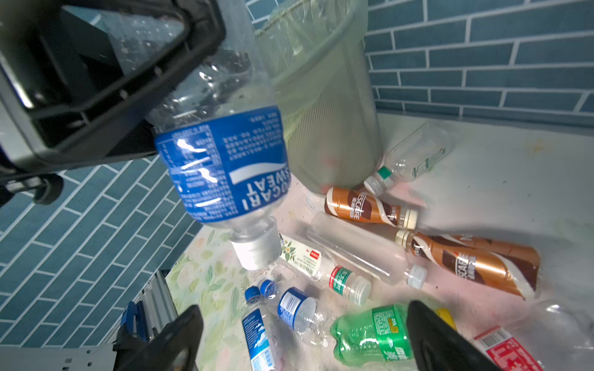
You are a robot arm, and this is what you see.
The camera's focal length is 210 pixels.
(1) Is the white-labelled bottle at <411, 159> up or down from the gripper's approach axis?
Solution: down
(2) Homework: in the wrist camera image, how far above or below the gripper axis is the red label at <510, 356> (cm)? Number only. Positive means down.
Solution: +15.0
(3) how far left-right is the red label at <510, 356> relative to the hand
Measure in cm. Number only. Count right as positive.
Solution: +21.8
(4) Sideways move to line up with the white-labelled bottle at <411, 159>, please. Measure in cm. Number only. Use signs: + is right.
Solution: +20.7
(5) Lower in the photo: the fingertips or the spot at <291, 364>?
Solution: the spot at <291, 364>
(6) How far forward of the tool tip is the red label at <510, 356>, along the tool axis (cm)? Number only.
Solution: 5.8
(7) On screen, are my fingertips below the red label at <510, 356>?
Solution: no
